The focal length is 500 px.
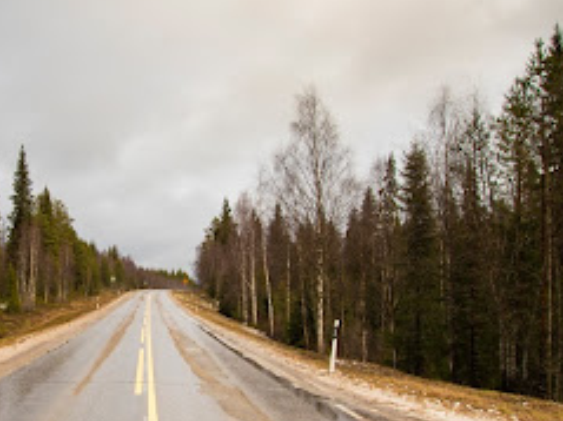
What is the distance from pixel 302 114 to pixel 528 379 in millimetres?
15384

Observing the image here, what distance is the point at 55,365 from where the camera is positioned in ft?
40.9

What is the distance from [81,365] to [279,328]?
28685 mm

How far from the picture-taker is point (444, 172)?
24837 mm

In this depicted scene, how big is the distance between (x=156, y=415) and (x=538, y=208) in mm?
21235

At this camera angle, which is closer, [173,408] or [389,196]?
[173,408]

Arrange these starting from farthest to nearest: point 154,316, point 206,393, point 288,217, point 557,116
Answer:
point 154,316 → point 288,217 → point 557,116 → point 206,393

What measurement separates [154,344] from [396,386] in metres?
9.01

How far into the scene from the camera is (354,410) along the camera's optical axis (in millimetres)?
9655

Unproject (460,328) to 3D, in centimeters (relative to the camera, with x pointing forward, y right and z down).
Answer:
(2891, 833, 640)

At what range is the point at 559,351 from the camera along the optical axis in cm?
2465

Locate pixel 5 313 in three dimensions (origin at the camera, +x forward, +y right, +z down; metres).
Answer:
(40.31, -25.69, 9.68)

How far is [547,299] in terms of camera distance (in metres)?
21.0

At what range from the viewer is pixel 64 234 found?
2556 inches

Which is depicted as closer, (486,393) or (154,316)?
(486,393)

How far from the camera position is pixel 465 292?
87.3ft

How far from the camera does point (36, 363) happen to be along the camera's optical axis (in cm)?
1278

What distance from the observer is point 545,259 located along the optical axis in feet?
70.7

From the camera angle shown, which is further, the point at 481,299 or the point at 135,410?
the point at 481,299

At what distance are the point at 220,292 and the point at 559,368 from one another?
47076 mm

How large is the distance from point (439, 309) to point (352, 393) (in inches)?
709

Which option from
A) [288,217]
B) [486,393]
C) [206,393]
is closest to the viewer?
[206,393]

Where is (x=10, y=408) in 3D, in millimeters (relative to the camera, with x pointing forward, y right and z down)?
(7573, -4810, 3532)
